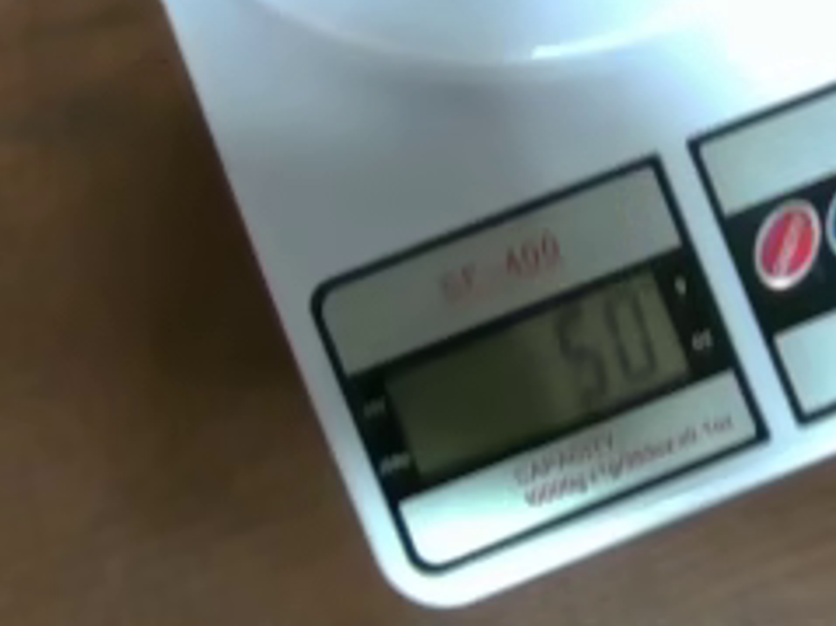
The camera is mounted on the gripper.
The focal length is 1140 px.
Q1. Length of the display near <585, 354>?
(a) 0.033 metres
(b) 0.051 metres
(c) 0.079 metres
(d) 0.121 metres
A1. (b)

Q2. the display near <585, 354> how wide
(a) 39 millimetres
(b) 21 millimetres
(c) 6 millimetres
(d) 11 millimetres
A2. (b)

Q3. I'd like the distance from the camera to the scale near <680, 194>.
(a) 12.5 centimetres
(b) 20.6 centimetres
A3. (b)

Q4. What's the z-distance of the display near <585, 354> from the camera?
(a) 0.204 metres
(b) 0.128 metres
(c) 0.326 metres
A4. (a)

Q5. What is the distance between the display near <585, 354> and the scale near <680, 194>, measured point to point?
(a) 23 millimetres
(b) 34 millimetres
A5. (b)

